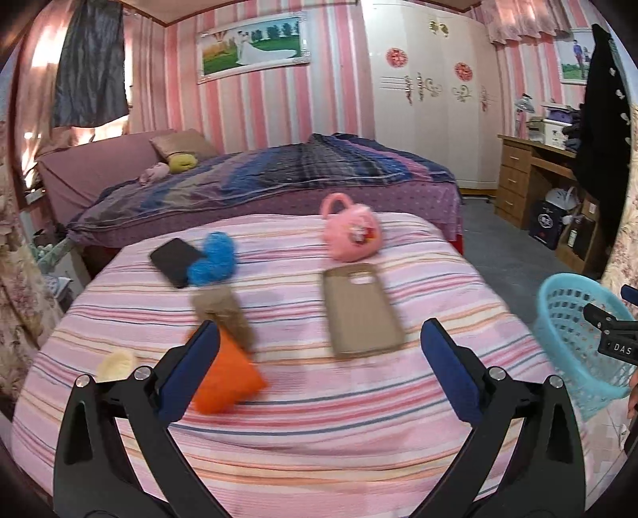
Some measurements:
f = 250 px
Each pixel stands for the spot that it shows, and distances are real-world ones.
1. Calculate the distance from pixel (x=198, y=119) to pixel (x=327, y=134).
Approximately 157 cm.
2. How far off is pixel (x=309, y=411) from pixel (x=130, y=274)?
Approximately 41 cm.
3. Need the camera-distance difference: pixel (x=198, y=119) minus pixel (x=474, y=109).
Approximately 53 cm.
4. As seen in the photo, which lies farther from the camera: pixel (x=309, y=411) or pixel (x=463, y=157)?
Pixel (x=463, y=157).
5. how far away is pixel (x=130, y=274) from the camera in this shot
Approximately 37 cm.
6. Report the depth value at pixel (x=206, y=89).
Approximately 219 cm.
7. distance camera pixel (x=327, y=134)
Approximately 256 cm.
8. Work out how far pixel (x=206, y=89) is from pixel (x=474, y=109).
Approximately 297 cm.
